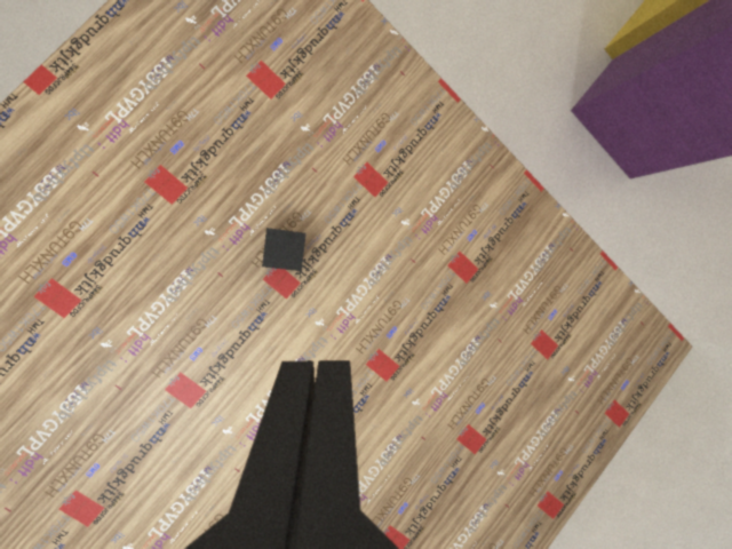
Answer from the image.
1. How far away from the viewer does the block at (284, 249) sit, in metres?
It's about 0.376 metres away.
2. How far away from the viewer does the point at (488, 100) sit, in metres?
It's about 1.463 metres away.
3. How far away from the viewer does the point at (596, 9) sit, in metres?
It's about 1.542 metres away.
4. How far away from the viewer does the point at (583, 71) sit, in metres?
It's about 1.543 metres away.
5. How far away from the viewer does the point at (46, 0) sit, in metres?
It's about 1.150 metres away.
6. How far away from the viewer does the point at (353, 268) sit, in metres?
It's about 0.432 metres away.
